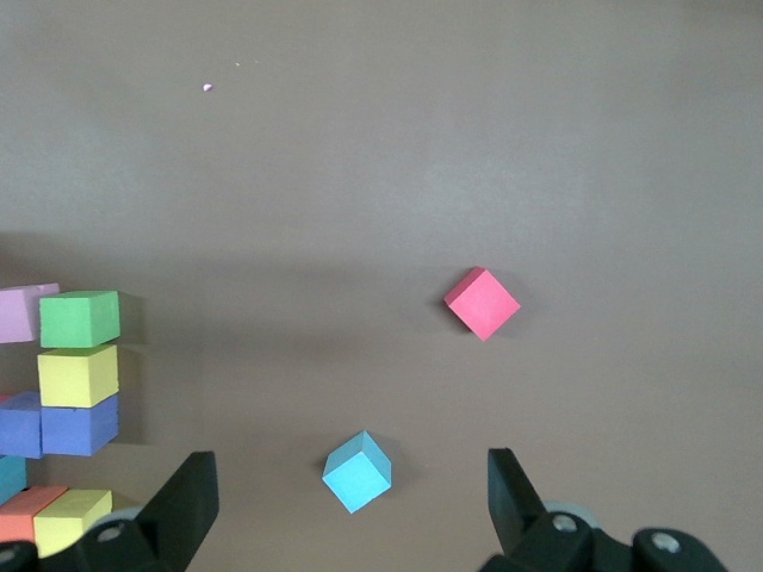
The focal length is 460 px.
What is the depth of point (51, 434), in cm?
54.5
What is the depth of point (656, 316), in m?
0.583
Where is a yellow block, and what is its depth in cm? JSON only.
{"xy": [78, 378], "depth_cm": 53.5}
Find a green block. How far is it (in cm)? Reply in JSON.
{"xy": [75, 318], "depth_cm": 52.3}
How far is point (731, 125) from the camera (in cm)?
55.4
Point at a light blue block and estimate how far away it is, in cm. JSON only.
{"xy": [359, 470], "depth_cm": 54.9}
